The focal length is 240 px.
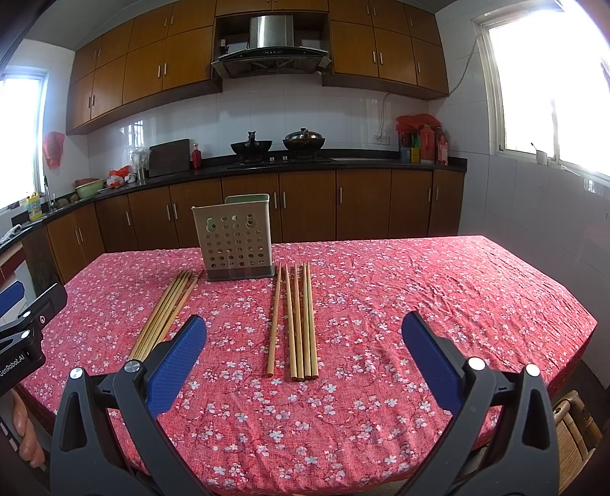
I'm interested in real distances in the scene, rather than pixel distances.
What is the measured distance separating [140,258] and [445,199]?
6.687 ft

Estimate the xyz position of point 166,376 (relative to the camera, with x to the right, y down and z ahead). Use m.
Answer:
(-0.052, 0.048, 0.067)

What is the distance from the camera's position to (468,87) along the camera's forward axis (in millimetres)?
1260

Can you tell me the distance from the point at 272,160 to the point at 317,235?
0.627 m

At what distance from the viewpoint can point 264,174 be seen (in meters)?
1.459

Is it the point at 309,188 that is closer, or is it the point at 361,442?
the point at 361,442

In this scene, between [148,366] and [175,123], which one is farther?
[175,123]

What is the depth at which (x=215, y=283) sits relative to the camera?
41.6cm

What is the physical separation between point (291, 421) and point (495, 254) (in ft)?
2.097

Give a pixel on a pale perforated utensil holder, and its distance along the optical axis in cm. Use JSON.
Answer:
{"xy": [236, 244], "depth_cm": 40.1}

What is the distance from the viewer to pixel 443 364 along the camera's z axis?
0.214 ft

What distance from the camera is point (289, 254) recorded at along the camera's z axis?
52.5 centimetres

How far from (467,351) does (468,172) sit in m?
1.961

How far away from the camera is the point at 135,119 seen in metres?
1.595

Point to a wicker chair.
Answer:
(572, 427)

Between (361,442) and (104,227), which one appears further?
(104,227)

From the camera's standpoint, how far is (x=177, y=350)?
0.260ft

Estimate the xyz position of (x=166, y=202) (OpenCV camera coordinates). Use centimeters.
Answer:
(-96.2, -31.9, 141.6)

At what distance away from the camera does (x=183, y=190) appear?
4.625ft

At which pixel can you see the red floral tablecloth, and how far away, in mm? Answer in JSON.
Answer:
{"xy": [419, 298], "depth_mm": 350}
